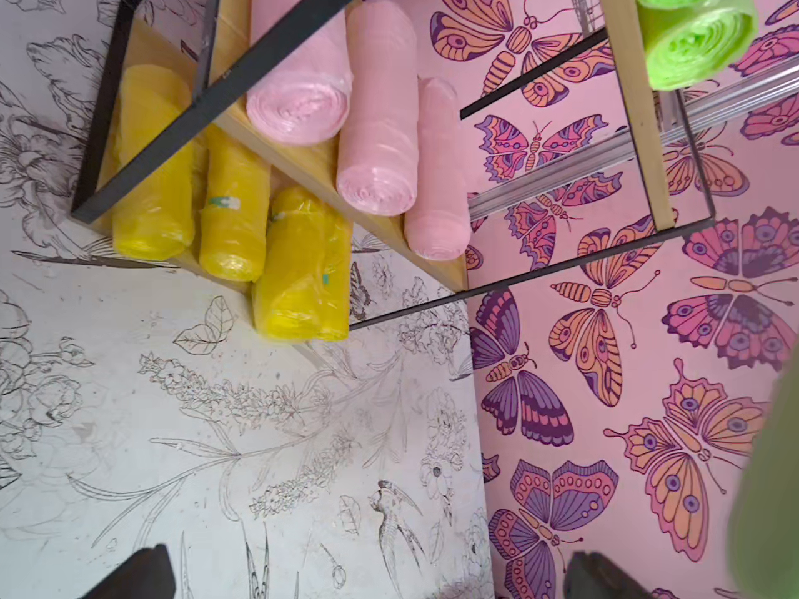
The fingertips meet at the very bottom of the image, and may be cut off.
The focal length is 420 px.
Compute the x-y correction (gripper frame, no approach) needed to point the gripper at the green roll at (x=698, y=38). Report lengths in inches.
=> right 6.8 inches, up 4.7 inches
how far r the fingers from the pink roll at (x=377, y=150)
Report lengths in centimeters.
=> 22.4 centimeters
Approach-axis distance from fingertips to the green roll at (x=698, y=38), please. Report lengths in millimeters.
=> 201 millimeters
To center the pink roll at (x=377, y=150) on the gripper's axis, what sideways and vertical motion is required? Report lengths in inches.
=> right 0.1 inches, up 2.7 inches
